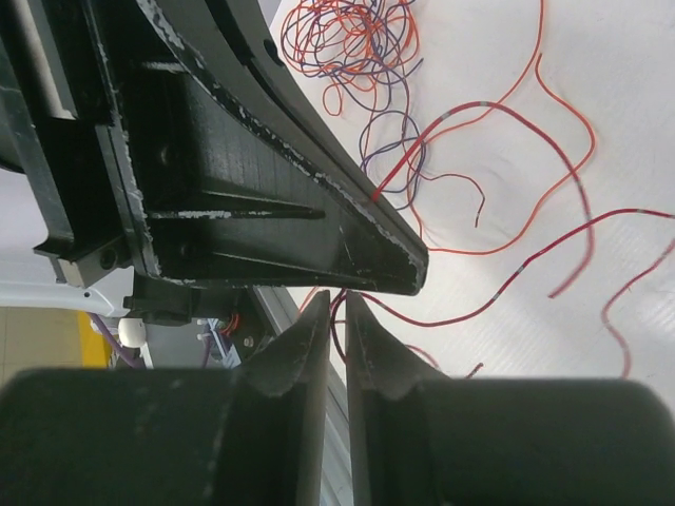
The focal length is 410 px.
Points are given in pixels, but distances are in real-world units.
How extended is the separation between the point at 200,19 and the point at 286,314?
1.342ft

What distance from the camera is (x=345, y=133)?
44.5 cm

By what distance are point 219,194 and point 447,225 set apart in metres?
0.246

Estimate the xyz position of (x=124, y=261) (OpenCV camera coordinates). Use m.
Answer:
(-0.069, 0.003, 0.130)

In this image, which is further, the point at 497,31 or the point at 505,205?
the point at 497,31

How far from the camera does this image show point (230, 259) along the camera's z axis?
136 millimetres

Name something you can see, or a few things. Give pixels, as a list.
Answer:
- red strand (504,286)

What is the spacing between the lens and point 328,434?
0.404 meters

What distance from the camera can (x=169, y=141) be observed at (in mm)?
119

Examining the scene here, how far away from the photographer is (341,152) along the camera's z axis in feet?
0.395

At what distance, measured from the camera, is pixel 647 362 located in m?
0.234

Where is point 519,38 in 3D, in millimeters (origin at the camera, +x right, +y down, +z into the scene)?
(138, -166, 316)

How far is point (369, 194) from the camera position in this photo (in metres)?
0.124

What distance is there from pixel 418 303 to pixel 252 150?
0.260 m

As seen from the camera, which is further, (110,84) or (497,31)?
(497,31)

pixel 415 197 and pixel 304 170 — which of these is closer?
pixel 304 170

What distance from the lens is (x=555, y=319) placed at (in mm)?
271

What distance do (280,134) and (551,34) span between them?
285mm
